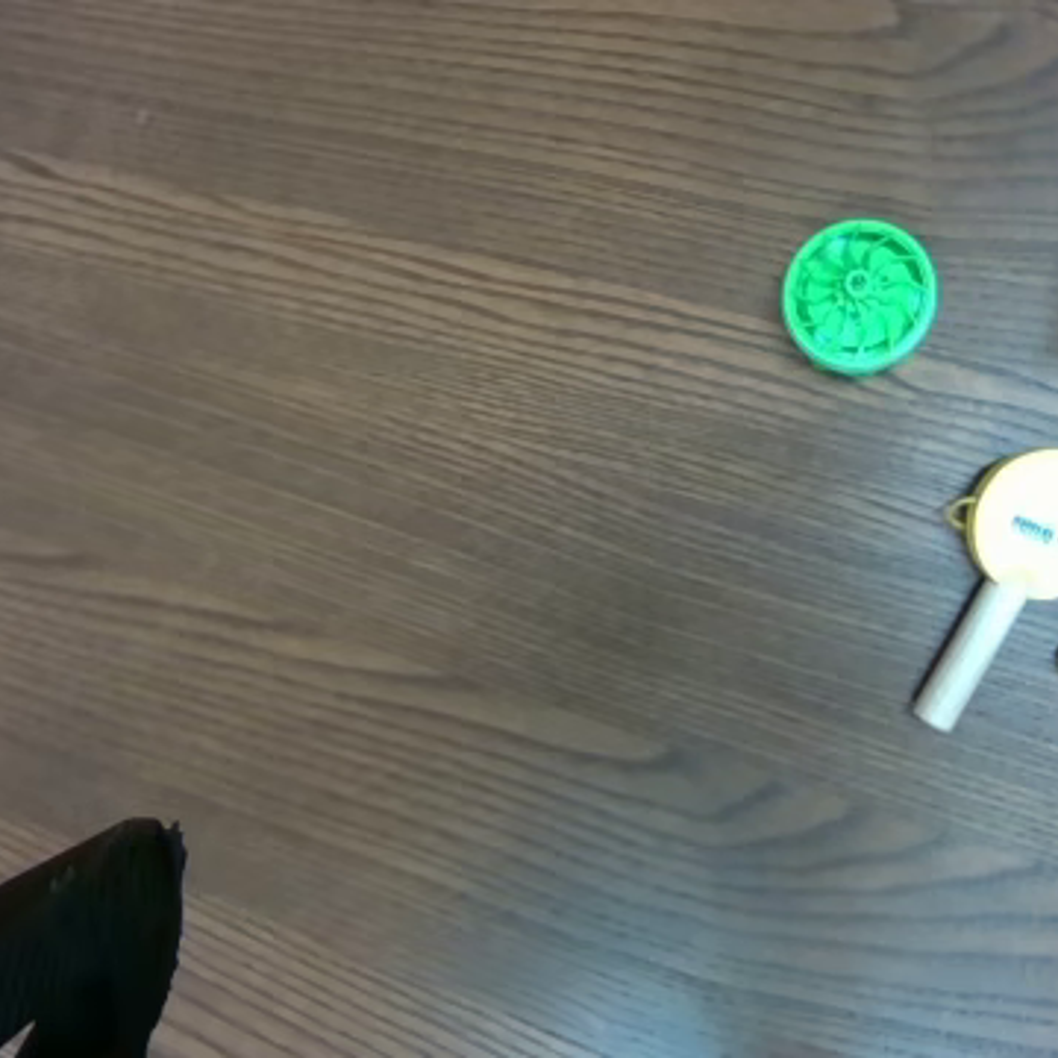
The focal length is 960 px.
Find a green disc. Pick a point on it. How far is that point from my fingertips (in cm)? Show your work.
Where the fingertips would meet: pixel (644, 869), depth ≈ 9.5 cm
Green disc: pixel (862, 277), depth ≈ 32.3 cm
Forward = object depth - fingertip depth = 32.3 - 9.5 = 22.8 cm
Right of the fingertips ≈ 7.1 cm
Down from the fingertips ≈ -12.0 cm
Distance = √(forward² + right² + down²) = √(22.8² + 7.1² + (-12.0)²) = 26.7 cm
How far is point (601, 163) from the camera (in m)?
0.366
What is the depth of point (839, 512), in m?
0.345
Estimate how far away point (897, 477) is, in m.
0.341
